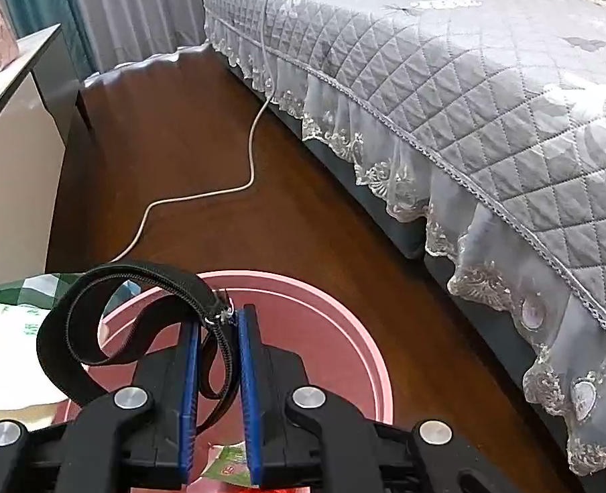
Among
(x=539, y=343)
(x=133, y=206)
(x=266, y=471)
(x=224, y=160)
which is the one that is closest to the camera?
(x=266, y=471)

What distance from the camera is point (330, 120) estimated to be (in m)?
0.69

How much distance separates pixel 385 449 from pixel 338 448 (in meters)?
0.01

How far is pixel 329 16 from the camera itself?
56.6 centimetres

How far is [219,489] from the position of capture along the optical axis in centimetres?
42.0

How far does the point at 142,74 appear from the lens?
1708mm

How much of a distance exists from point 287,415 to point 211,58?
1.94m

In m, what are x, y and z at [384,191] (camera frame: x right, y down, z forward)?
(0.123, -0.080, 0.606)

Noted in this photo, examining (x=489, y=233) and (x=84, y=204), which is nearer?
(x=489, y=233)

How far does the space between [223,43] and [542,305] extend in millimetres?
1264

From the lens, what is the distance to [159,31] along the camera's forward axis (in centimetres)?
179.3

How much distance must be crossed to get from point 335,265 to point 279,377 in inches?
25.00

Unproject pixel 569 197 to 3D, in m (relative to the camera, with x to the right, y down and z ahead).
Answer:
(0.226, -0.035, 0.291)

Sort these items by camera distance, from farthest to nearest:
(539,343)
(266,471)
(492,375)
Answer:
1. (492,375)
2. (539,343)
3. (266,471)

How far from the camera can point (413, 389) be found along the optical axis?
1.762 ft

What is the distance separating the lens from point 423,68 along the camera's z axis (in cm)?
41.8

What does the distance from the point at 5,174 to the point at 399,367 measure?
612 mm

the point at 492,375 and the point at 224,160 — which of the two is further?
the point at 224,160

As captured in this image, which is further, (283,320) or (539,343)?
(539,343)

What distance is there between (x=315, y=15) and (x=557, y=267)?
52.3 cm

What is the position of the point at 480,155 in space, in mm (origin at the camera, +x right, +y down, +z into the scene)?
(183, -87, 382)

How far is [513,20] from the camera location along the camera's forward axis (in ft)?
1.36

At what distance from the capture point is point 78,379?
4.50 inches
